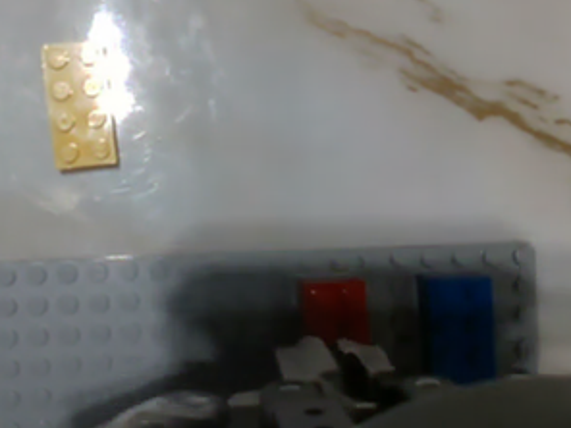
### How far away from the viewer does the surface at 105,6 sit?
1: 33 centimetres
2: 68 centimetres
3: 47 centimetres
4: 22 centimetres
4

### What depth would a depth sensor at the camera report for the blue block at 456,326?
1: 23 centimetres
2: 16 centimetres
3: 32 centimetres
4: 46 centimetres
1

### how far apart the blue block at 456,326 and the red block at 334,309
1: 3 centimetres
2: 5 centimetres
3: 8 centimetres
1

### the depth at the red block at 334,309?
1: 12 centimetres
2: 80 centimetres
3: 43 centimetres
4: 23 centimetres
4

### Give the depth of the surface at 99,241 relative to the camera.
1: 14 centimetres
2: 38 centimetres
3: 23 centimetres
3

